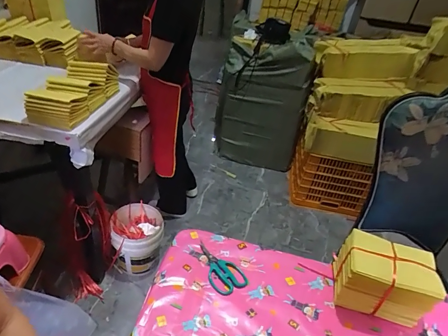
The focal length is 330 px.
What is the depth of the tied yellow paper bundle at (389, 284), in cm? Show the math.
Edge pixels: (332, 262), (444, 298)
Real span ≈ 25.5 cm
Span in pixels = sqrt((444 - 332)^2 + (298 - 262)^2) = 118 px
Depth = focal length * real span / span in pixels = 330 * 25.5 / 118 = 71.3 cm
